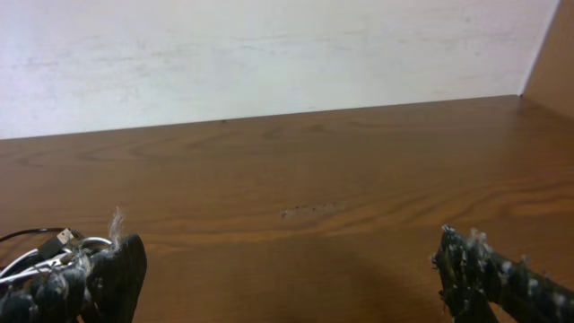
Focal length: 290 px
Distance of the spot at pixel (x=272, y=222) from the lens (centimetres)? Return JSON. -> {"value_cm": 34.2}
Could you estimate how far the spot at pixel (x=309, y=130) is from the camera (centimetres)? Return JSON. -> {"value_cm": 54.3}
The spot at pixel (x=348, y=20) is how far from the spot at pixel (x=25, y=49) (centimetres)? Return JSON. -> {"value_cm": 57.1}
Is the spot at pixel (x=383, y=184) at a shallower depth than the spot at pixel (x=348, y=20)? Return JSON. -> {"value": true}
Which one is farther, camera-wise: the spot at pixel (x=150, y=238) or the spot at pixel (x=25, y=49)? Return JSON. -> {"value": "spot at pixel (x=25, y=49)"}
What distance is the spot at pixel (x=562, y=181) from the camera at (centimetres)? Return JSON. -> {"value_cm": 37.4}
